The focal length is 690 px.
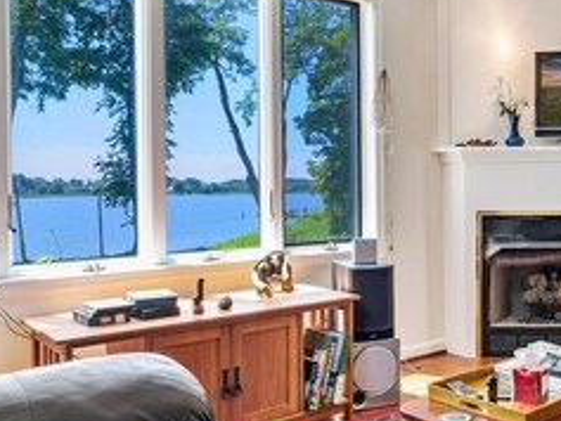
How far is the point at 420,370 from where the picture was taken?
390 centimetres

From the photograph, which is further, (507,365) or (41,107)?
(41,107)

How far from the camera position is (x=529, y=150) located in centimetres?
390

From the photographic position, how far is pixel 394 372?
338cm

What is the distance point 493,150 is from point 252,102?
1.42 m

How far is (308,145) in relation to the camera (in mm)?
3919

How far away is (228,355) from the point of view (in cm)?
291

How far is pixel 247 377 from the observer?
116 inches

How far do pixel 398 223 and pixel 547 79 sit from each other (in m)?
1.29

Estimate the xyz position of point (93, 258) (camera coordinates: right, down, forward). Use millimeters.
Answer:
(-763, 210, 3334)

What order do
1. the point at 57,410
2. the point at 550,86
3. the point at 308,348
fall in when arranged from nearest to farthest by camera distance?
the point at 57,410 < the point at 308,348 < the point at 550,86

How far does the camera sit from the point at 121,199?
341cm

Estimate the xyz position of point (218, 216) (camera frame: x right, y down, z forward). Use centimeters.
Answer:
(-27, 3, 365)

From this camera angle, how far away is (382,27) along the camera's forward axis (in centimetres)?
403

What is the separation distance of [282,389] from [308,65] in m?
1.80

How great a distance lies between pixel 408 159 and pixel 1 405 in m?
2.92

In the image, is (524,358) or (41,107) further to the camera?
(41,107)

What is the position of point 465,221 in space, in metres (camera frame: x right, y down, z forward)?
(1.13, 0.07, 4.08)

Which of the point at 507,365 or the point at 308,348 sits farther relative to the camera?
the point at 308,348

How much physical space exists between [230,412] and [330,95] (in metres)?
1.88

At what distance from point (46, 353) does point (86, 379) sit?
1177 millimetres

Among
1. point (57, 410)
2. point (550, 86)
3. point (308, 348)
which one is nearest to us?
point (57, 410)

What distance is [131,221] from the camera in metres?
3.43
